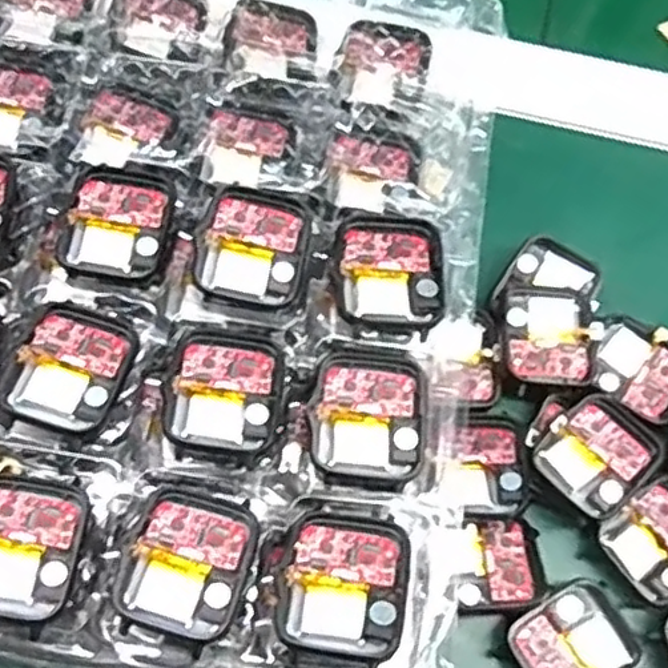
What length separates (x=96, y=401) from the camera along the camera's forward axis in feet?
0.818

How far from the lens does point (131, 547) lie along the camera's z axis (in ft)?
0.774

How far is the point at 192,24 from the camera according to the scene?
333 millimetres

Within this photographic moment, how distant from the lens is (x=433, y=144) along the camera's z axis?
323 mm

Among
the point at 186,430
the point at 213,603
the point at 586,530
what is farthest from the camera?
the point at 586,530

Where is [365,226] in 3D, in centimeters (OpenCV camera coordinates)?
(1.0, -3.8, 29.0)

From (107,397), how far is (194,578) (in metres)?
0.064

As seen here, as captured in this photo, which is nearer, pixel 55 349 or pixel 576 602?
pixel 55 349

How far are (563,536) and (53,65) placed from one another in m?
0.272

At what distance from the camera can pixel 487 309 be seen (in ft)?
1.111

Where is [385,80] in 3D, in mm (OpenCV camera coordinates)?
(19, -101, 331)

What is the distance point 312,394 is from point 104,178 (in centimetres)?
11.0

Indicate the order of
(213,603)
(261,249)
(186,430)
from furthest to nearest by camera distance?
(261,249) → (186,430) → (213,603)

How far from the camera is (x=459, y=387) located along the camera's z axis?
1.068 feet

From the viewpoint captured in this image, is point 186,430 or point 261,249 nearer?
point 186,430

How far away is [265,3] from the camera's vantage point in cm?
34.1

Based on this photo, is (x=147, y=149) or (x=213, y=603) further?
(x=147, y=149)

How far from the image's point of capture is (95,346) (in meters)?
0.259

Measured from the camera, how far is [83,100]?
1.008ft

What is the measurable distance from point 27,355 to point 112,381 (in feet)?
0.096

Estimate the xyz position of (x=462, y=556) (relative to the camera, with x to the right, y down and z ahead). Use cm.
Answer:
(4.6, 8.2, 29.8)

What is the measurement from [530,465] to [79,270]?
0.592 feet

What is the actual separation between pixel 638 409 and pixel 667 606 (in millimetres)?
76
